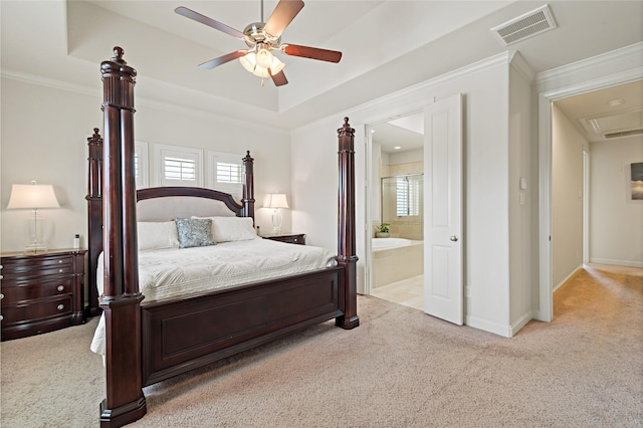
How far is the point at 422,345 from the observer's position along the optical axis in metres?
2.76

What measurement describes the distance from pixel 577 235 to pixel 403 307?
164 inches

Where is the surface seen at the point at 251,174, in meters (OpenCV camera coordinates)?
(-1.14, -0.65, 4.93)

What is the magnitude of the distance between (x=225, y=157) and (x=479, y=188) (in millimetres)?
3672

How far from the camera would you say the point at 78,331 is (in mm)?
3100

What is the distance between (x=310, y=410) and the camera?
6.13 feet

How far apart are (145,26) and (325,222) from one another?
3.43 m

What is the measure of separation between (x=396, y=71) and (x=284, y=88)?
74.3 inches

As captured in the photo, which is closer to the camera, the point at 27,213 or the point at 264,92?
the point at 27,213

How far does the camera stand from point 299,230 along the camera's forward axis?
216 inches

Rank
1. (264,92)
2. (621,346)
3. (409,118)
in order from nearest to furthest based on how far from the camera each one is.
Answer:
1. (621,346)
2. (264,92)
3. (409,118)

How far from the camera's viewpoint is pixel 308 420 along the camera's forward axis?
5.84ft

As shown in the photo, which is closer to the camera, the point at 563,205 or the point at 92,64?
the point at 92,64

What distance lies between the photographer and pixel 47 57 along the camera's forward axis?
9.93ft

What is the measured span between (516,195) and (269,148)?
3855 millimetres

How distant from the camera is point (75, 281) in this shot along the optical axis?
10.6 ft

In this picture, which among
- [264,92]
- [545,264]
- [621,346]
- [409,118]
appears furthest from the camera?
[409,118]

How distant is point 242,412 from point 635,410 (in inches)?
94.4

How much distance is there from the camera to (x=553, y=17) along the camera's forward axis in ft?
7.59

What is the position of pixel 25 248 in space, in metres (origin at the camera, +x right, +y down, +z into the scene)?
(-3.27, 0.38, 3.35)

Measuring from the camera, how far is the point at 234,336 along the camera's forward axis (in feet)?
7.71

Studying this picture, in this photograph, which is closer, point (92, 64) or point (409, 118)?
point (92, 64)

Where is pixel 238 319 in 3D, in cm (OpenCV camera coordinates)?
(-65, 83, 238)
